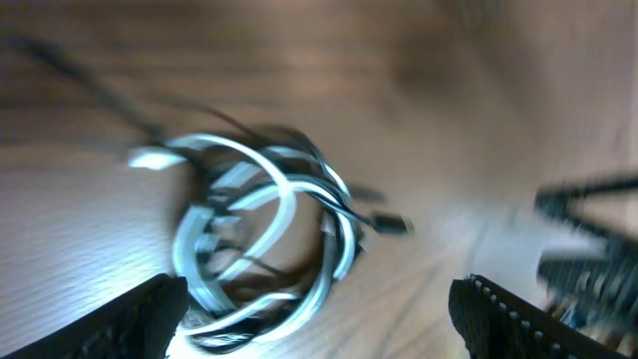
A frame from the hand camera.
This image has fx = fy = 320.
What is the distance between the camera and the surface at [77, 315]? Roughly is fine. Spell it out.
fifteen centimetres

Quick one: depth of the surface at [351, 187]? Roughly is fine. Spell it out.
twenty-four centimetres

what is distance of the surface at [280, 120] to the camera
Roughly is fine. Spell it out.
twenty centimetres

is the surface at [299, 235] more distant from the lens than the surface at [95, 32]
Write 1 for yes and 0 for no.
1

